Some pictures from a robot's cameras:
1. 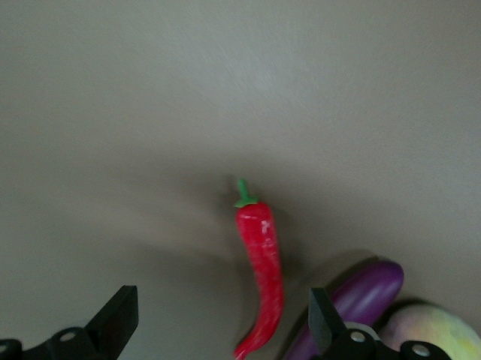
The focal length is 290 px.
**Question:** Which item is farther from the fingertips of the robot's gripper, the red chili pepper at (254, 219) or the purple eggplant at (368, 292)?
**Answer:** purple eggplant

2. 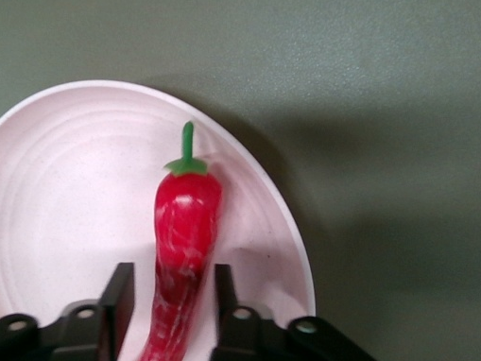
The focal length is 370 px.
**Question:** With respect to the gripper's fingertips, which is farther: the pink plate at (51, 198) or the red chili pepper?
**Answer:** pink plate

